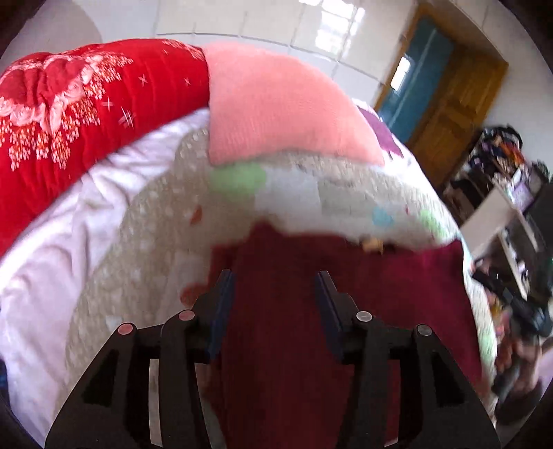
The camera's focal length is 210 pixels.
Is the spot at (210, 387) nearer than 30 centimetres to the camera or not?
yep

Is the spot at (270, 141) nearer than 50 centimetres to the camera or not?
yep

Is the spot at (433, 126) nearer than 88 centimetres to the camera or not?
nope

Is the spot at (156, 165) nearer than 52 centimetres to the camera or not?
yep

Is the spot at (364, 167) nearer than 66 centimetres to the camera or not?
yep

